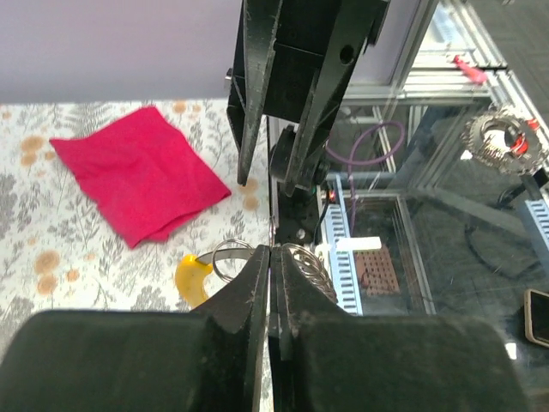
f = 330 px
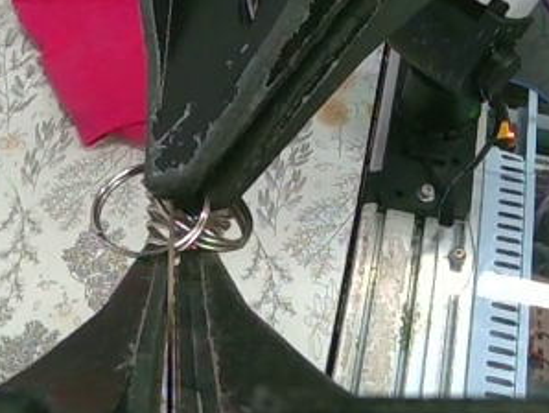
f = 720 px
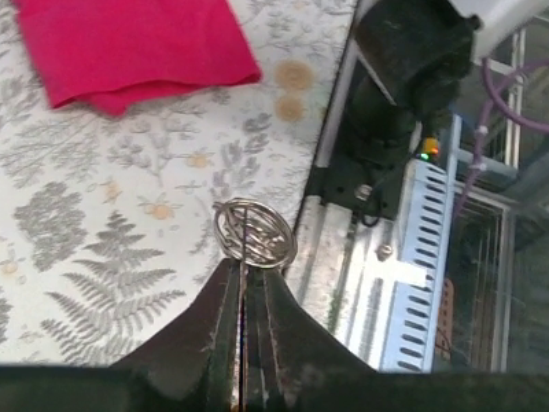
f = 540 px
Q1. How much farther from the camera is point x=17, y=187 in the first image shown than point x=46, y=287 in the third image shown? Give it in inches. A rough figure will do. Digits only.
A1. 9

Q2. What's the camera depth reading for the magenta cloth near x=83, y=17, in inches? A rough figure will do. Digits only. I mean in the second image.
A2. 25

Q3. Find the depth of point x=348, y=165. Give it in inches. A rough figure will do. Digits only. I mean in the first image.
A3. 26

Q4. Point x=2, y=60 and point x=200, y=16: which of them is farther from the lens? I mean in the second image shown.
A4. point x=2, y=60

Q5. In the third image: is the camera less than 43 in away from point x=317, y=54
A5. yes

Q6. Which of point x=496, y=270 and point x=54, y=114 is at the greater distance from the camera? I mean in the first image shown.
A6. point x=54, y=114

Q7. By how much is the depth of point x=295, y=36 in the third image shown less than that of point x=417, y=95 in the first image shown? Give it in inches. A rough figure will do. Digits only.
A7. 8

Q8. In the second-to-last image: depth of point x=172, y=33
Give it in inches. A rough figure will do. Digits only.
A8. 6

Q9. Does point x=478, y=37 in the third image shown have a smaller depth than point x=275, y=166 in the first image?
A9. yes

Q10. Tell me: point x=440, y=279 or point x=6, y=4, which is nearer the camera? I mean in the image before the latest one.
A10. point x=440, y=279

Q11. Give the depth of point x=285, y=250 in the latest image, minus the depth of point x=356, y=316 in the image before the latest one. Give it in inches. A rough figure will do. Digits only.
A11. -16

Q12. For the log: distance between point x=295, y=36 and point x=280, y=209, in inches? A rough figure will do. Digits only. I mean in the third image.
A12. 8

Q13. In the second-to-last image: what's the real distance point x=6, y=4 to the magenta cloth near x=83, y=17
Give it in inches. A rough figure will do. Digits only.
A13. 4

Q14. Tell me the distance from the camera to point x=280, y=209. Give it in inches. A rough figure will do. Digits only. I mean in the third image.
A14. 18

